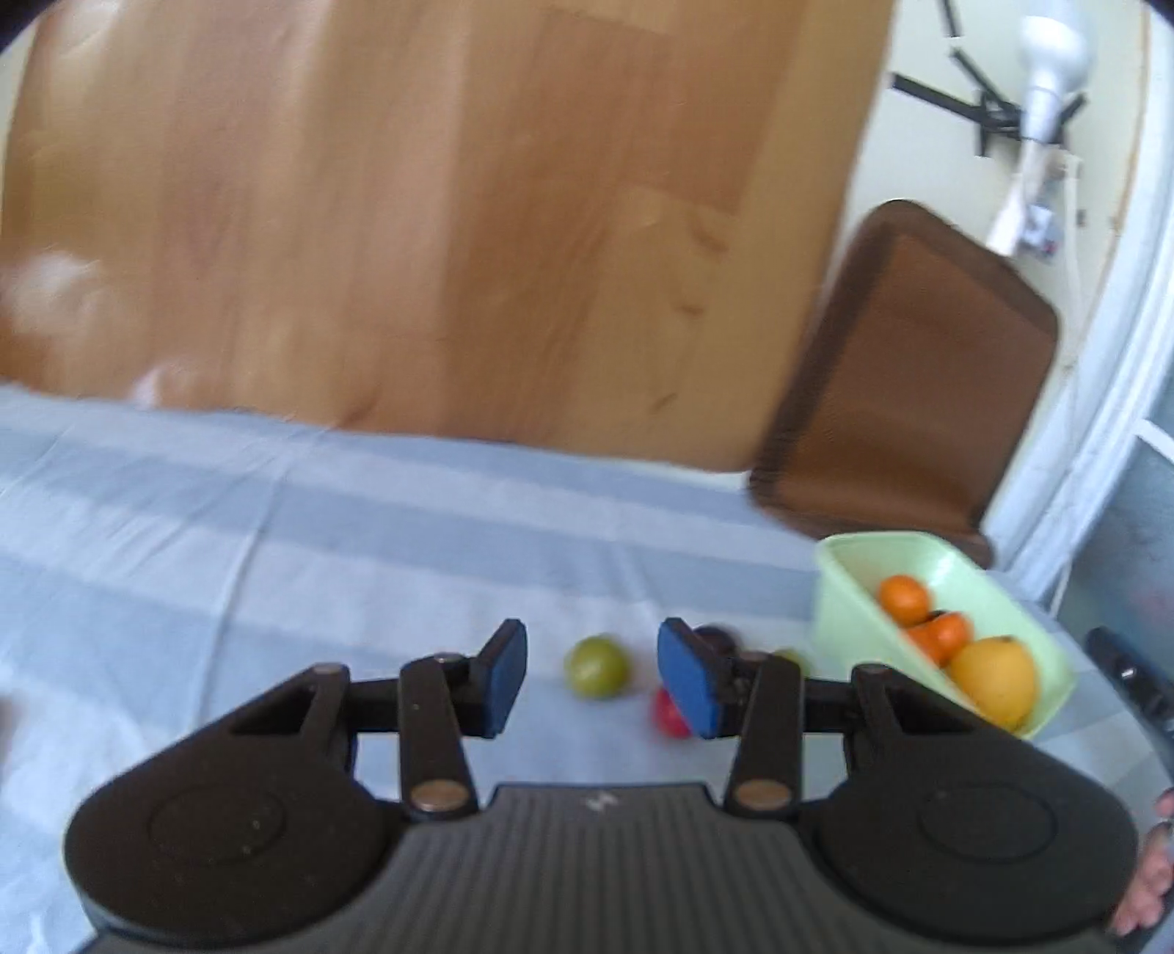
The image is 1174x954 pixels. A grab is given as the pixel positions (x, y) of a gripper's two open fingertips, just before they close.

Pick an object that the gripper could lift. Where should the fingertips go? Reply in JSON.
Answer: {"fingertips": [[586, 633], [608, 735]]}

